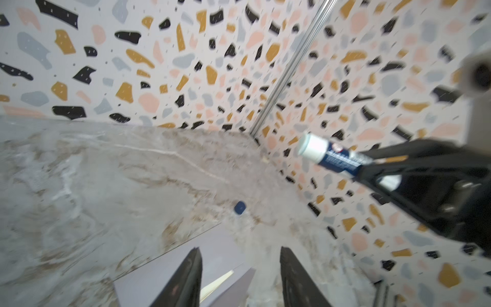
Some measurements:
Input: If the blue-and-white glue stick at [328, 154] were pushed a little toward the right edge of the frame, would it get farther from the centre?
Output: yes
Input: If the gripper traveled in a straight line from the camera to each object, which trip would be longer, the blue-and-white glue stick at [328, 154] or the small blue cap at [239, 208]?
Output: the small blue cap
Input: From the camera's viewpoint, on which side of the small blue cap at [239, 208] is the blue-and-white glue stick at [328, 154] not located: left or right?
Output: left
Input: A laser rangefinder at the camera fires one pulse that strikes both the blue-and-white glue stick at [328, 154] and the small blue cap at [239, 208]. Does the reflection off the blue-and-white glue stick at [328, 154] come back earlier?
Output: yes
